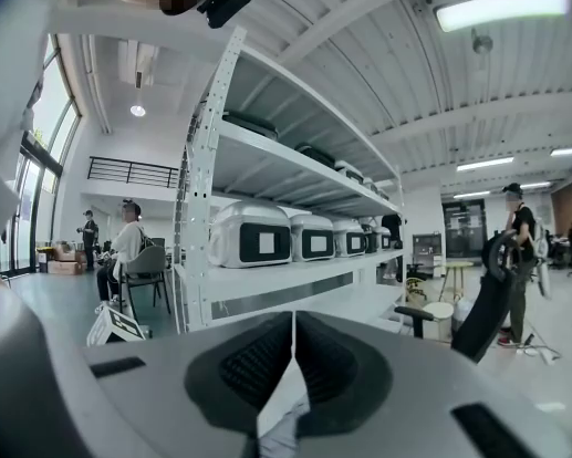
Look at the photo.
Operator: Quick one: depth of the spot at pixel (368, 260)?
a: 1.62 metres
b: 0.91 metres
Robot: b
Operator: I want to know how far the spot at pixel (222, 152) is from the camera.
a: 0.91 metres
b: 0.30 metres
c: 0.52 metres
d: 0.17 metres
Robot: c
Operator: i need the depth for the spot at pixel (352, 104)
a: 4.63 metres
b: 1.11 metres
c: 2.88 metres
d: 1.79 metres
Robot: d
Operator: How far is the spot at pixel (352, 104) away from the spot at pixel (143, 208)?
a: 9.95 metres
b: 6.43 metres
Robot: b
